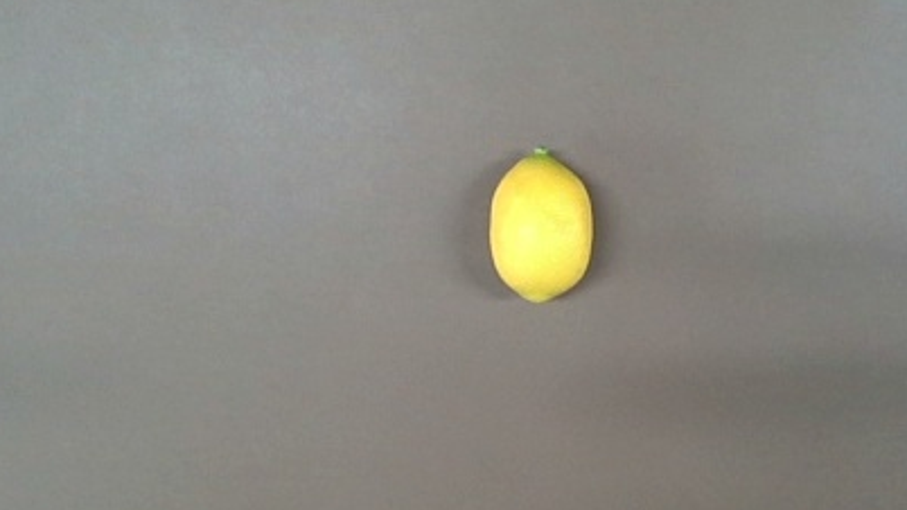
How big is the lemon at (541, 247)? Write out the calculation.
Real size ≈ 9.1 cm
Edges: (541, 150), (541, 301)
Size in the image = 301 − 150 = 151 px
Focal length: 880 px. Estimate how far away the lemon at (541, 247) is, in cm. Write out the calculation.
Depth = focal length × real size ÷ size in the image = 880 × 9.1 ÷ 151 = 53.0 cm
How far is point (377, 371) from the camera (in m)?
0.579
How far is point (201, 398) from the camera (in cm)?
58.0
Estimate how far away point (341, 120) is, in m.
0.558
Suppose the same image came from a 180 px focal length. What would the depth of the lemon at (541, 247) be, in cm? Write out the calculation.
Depth = focal length × real size ÷ size in the image = 180 × 9.1 ÷ 151 = 10.8 cm
